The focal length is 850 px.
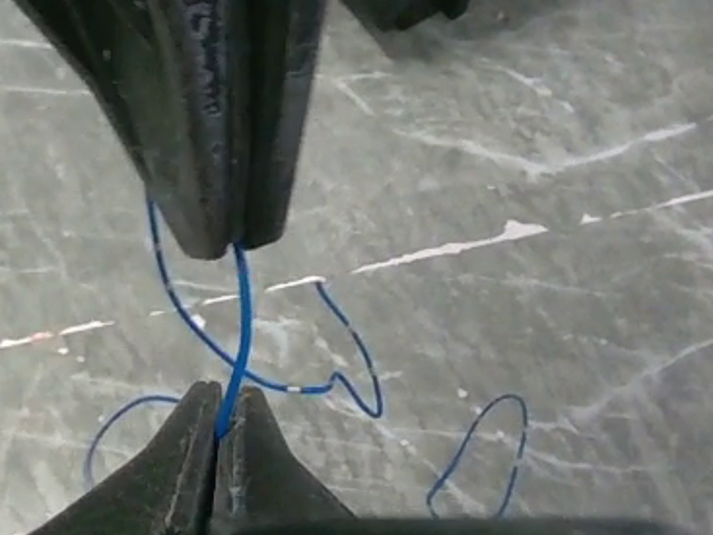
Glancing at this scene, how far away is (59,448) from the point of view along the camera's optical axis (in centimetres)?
34.0

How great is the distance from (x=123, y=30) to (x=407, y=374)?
0.954 feet

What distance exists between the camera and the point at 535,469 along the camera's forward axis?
0.37m

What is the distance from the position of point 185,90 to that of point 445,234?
0.33 m

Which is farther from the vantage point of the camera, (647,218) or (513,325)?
(647,218)

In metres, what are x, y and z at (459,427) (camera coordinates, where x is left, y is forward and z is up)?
(-0.044, 0.373, -0.070)

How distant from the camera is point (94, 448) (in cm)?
34.2

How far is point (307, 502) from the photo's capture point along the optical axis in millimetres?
89

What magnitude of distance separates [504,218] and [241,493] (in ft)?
1.15

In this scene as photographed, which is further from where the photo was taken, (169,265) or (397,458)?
(169,265)

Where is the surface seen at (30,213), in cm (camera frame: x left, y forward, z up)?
(15.6, 38.8, 2.6)

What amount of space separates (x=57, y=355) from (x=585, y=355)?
23.9 centimetres

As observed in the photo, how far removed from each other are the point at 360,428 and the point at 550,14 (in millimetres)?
271

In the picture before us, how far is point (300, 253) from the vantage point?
1.312 ft

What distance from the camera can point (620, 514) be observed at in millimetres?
366

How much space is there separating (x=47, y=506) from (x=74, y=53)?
10.44 inches

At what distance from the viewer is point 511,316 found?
15.85 inches

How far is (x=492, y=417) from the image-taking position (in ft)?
1.24

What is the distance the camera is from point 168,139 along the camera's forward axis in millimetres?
107

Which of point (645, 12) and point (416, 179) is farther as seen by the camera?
point (645, 12)

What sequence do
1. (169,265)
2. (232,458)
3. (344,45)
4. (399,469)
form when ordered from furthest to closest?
1. (344,45)
2. (169,265)
3. (399,469)
4. (232,458)

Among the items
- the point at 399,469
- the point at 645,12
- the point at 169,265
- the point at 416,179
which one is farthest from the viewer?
the point at 645,12

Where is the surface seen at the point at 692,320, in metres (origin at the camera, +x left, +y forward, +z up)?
(-0.157, 0.416, -0.025)
